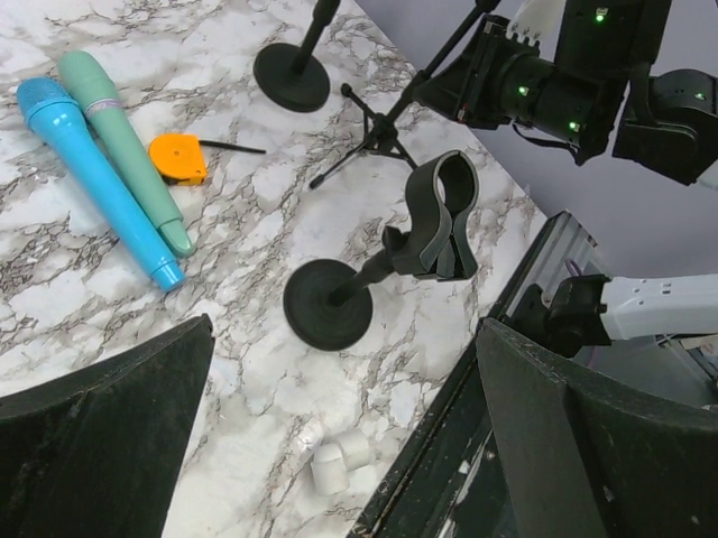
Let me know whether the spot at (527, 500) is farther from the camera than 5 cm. Yes.
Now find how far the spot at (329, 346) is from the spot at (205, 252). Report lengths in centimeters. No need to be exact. 17 cm.
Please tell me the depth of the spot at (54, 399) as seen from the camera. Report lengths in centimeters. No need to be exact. 8 cm.
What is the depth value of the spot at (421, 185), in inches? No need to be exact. 13 in.
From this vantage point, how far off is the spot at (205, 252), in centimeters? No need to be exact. 47 cm.
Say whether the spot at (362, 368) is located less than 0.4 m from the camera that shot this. No.
